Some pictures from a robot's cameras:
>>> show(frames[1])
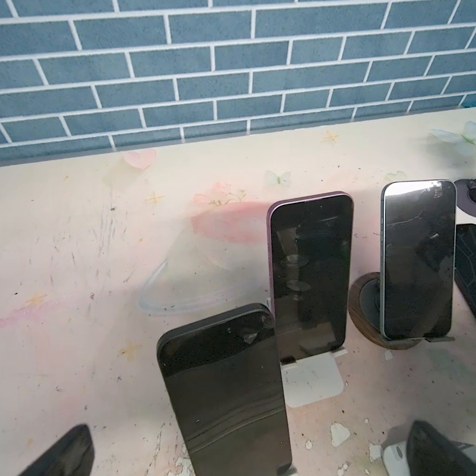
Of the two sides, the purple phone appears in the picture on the right.
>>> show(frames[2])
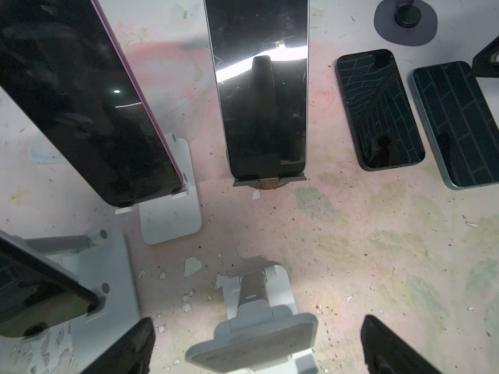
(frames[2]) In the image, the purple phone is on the left.
